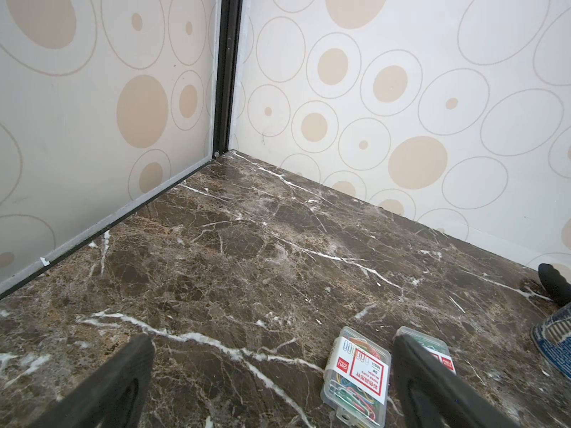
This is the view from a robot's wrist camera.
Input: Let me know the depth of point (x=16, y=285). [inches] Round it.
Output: Roughly 10 in from the viewpoint.
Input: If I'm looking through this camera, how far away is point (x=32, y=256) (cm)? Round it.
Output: 28 cm from the camera.
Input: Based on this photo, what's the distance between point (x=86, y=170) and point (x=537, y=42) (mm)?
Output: ~683 mm
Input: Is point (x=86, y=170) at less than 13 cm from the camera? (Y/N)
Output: N
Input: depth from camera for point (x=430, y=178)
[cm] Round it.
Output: 52 cm from the camera.
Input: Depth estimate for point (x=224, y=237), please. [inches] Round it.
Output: Close to 14 in.
